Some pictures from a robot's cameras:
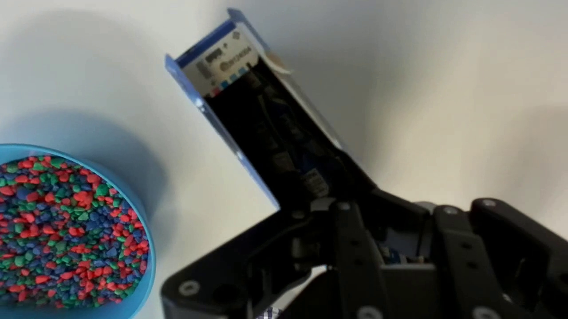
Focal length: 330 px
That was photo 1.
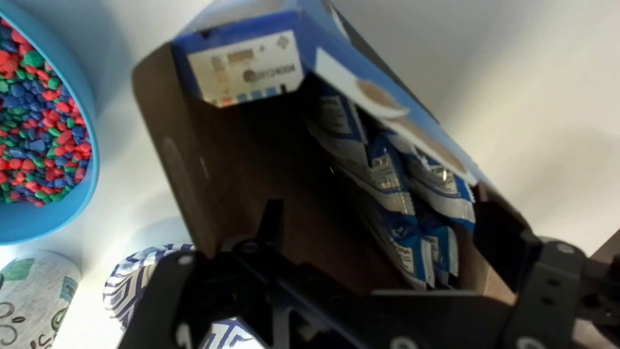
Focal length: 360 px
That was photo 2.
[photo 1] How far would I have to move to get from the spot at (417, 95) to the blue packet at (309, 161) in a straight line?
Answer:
18.9 cm
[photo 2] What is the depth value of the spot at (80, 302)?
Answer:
37.5 cm
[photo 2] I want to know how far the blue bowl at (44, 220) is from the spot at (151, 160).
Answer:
8.1 cm
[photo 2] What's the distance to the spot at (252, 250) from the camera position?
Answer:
11.3 cm
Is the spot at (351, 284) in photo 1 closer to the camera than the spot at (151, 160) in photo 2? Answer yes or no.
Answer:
Yes
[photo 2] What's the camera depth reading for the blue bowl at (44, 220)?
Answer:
24.1 cm
